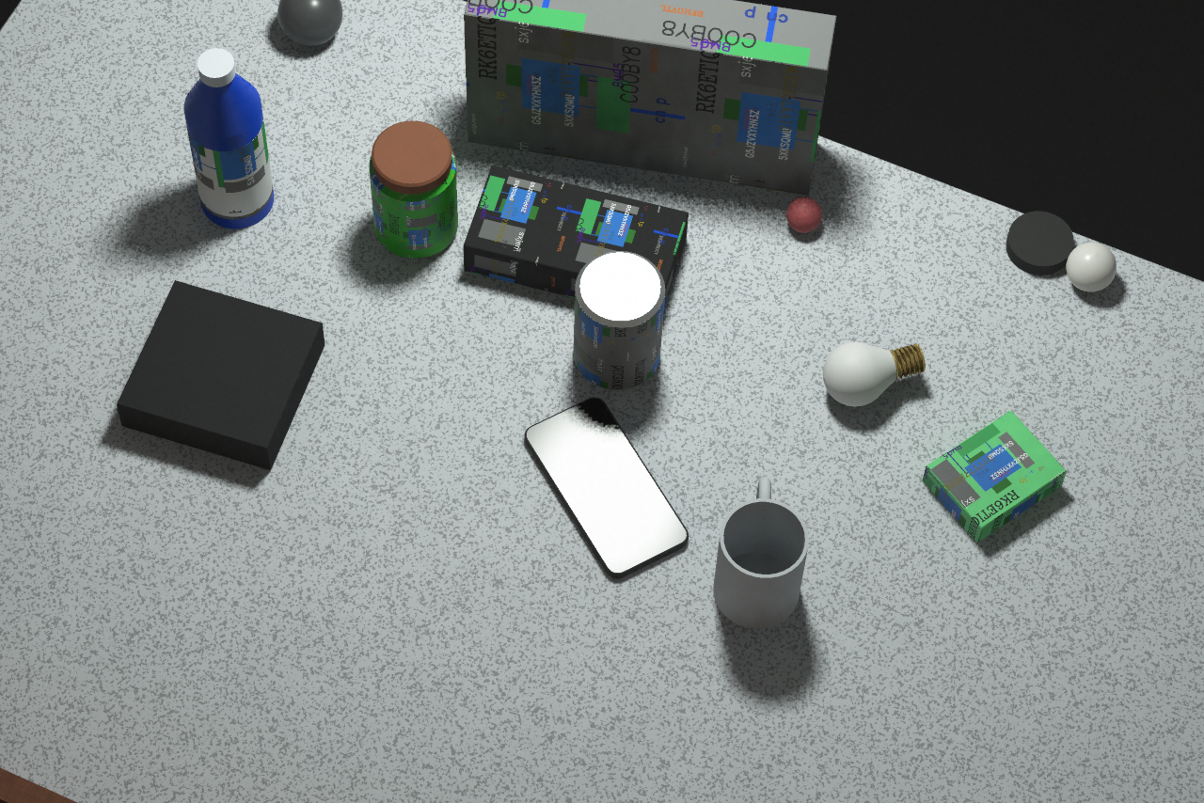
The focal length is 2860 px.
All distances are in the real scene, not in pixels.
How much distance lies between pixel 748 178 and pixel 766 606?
1.415ft

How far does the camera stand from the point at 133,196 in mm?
2506

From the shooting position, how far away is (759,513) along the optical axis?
7.489 feet

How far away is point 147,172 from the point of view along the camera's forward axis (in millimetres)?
2519

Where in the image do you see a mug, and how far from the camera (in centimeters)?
[760,560], 233.8 centimeters

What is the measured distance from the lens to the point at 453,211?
245.1 centimetres

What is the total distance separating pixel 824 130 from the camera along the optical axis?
357.2cm

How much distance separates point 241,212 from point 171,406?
0.206m

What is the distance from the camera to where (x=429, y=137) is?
240.6 centimetres

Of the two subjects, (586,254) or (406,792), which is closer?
(406,792)

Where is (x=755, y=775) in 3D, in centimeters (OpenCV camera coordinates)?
(12.1, 29.4, 224.9)

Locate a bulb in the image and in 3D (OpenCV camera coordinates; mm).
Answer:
(868, 370), at (221, -25, 2376)

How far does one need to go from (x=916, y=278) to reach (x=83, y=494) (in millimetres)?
734

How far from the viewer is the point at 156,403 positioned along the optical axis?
236.0 centimetres

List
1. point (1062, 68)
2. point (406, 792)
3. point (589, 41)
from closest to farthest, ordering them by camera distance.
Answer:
point (406, 792) → point (589, 41) → point (1062, 68)

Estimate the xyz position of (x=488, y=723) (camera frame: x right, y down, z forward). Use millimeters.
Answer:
(-90, 255, 2266)

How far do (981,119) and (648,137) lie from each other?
1.187 meters

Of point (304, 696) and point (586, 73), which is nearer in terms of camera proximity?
point (304, 696)

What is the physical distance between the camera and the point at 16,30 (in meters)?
2.593
